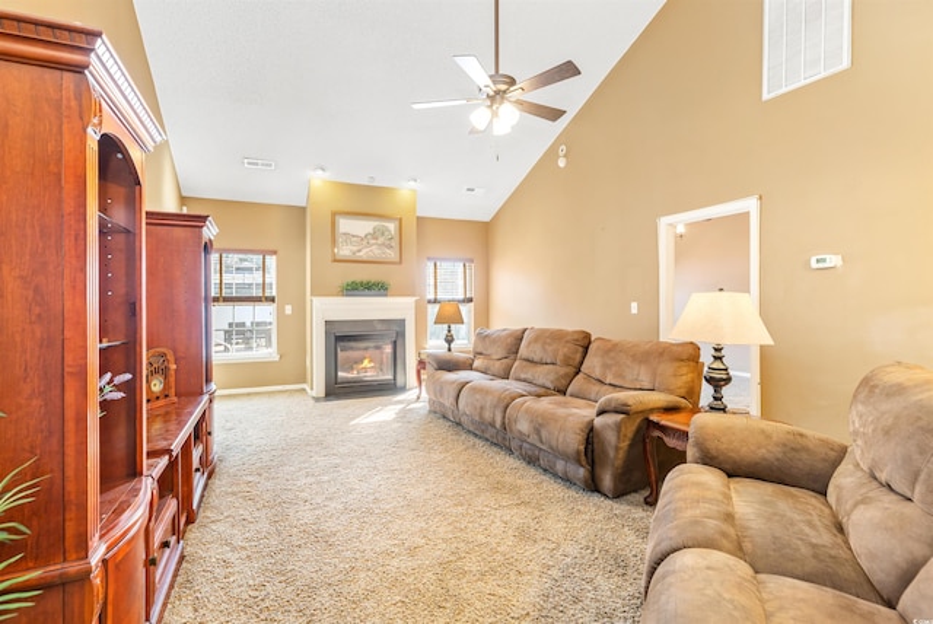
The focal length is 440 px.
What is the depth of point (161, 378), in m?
2.724
